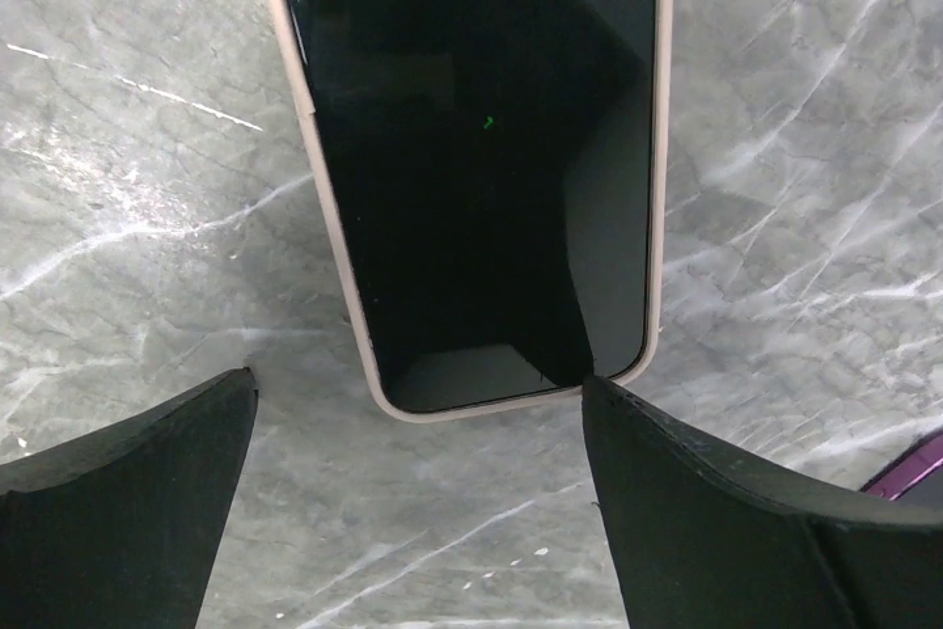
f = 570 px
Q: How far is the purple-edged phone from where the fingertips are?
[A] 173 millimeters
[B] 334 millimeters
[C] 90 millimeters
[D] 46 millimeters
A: A
